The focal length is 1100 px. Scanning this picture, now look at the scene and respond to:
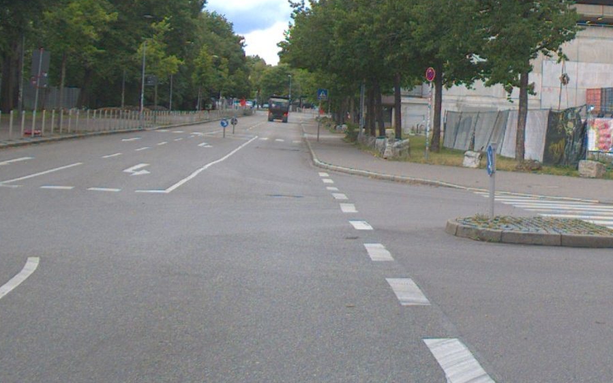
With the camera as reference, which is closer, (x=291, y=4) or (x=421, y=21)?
(x=421, y=21)

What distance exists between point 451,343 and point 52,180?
17.1 m

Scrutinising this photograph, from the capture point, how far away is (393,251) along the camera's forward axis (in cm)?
1280

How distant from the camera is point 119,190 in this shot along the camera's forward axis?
2122 centimetres

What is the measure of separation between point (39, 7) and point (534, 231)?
145 feet

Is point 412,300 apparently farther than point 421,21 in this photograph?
No

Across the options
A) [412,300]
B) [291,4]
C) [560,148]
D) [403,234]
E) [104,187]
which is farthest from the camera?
[291,4]

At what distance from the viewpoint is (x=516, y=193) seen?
2467cm

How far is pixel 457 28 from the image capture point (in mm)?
35925

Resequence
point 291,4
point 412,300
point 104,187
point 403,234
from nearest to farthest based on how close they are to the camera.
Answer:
point 412,300
point 403,234
point 104,187
point 291,4

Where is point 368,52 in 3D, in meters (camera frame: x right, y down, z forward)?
(2.84, -6.11, 50.52)

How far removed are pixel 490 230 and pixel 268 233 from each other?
289cm

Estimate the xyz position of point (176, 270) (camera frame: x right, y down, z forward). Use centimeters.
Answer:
(-123, 72, 1093)

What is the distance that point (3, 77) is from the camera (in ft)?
256

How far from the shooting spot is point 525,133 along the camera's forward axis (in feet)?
121

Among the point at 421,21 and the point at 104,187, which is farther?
the point at 421,21

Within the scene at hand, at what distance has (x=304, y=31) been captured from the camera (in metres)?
51.6

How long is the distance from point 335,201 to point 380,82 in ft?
133

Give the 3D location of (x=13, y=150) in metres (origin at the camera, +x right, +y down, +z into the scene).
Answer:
(-8.46, -1.16, 33.53)

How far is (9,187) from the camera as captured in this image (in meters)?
20.9

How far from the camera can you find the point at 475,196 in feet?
75.7

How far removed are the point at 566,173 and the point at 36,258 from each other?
845 inches

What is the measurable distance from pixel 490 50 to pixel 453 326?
31003 millimetres
